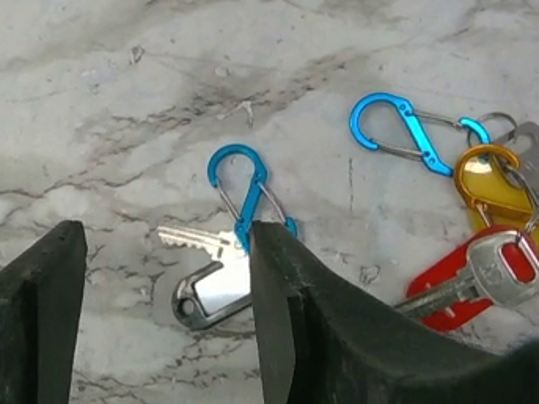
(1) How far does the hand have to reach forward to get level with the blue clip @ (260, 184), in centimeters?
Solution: 6.6 cm in the pointing direction.
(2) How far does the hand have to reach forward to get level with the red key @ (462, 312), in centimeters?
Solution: 1.3 cm in the pointing direction.
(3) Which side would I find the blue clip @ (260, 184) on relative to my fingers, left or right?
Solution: From what I can see, right.
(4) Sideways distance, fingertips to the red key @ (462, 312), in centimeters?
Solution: 10.1 cm to the right to line up with the red key @ (462, 312).
